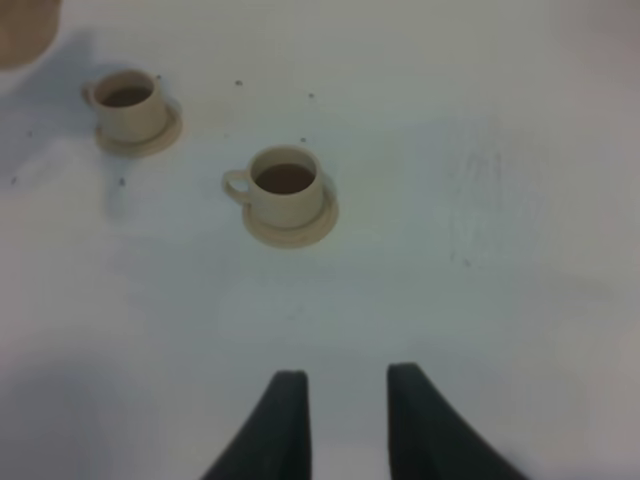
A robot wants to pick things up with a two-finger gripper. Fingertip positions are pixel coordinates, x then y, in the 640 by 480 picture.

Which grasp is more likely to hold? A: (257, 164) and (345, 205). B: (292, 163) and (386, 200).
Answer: A

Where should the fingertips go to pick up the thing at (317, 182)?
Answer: [[241, 216], [327, 174]]

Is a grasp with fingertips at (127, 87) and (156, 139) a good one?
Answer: Yes

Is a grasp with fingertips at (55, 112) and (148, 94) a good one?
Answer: No

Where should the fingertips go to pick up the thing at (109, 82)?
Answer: [[83, 130], [181, 103]]

